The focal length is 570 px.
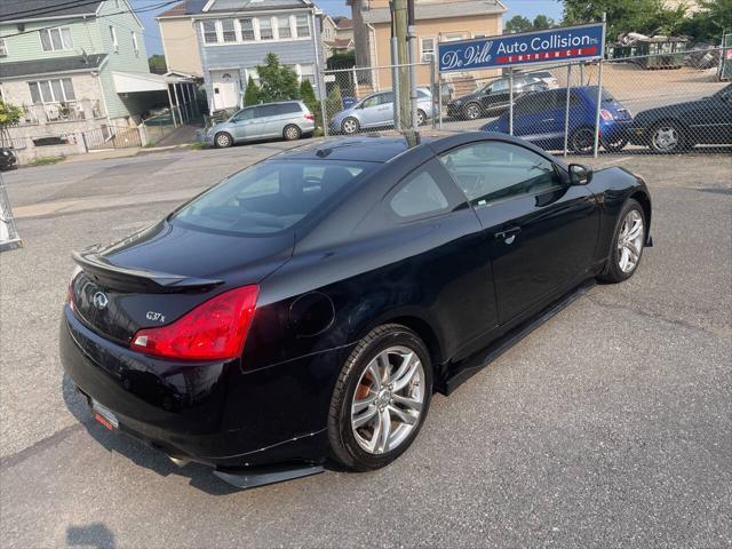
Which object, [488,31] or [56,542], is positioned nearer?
[56,542]

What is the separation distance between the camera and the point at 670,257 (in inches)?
217

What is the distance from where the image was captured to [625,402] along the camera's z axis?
321 cm

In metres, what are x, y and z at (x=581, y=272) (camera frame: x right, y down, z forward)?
(1.58, -0.01, 4.18)

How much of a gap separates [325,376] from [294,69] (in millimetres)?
30886

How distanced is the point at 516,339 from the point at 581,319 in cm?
101

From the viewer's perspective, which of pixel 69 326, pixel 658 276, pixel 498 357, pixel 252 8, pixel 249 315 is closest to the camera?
pixel 249 315

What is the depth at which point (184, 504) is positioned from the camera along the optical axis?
265cm

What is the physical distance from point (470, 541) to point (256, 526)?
92cm

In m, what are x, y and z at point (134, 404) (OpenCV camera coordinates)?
(-0.98, 0.55, 2.41)

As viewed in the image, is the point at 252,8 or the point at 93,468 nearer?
the point at 93,468

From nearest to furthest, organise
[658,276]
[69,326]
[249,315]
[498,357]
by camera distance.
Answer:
[249,315] → [69,326] → [498,357] → [658,276]

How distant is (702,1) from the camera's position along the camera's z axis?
41.2 metres

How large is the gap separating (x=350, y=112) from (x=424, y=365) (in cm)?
1913

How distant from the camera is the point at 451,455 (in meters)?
2.86

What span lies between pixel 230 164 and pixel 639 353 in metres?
14.0

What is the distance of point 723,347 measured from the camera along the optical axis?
147 inches

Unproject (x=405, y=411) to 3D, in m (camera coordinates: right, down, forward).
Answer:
(0.20, 0.69, 2.89)

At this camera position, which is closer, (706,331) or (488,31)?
(706,331)

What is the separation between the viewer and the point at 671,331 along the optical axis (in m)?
4.02

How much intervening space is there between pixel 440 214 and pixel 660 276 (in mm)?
2946

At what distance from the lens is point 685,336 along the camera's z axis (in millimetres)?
3918

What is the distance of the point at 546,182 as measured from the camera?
392 centimetres
